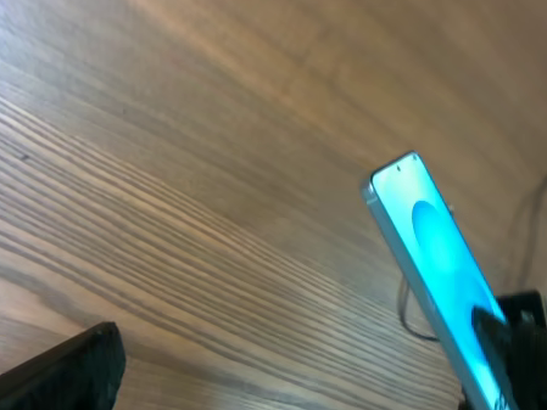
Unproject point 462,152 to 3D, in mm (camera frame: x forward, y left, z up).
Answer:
(480, -241, 67)

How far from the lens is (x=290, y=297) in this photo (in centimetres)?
41.5

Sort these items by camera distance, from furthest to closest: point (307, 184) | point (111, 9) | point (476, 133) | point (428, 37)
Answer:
point (476, 133)
point (428, 37)
point (307, 184)
point (111, 9)

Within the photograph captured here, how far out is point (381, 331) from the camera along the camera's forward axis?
456 millimetres

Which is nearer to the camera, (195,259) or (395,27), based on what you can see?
(195,259)

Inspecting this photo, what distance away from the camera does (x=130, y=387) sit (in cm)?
37.1

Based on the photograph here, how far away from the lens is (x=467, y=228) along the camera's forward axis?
0.490 metres

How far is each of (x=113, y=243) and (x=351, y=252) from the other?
0.782ft

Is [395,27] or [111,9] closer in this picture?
[111,9]

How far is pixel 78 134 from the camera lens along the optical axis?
0.347 meters

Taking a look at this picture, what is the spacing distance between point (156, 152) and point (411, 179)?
24.0 cm

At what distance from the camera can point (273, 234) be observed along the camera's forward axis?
40.6 cm

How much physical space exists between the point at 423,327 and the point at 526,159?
11.05 inches

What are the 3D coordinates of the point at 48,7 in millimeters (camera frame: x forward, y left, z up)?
(335, 179, 158)

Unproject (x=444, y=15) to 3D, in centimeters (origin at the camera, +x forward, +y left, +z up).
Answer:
(46.0, -20.9, 23.3)

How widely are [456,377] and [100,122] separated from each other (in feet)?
1.676

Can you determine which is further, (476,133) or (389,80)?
(476,133)

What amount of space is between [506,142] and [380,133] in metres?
0.205

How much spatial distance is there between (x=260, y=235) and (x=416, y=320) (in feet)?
0.754

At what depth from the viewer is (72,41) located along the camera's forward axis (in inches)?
13.45

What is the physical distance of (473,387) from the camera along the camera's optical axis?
0.627 feet

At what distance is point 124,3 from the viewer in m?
0.352

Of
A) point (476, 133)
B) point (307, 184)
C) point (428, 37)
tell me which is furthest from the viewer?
point (476, 133)
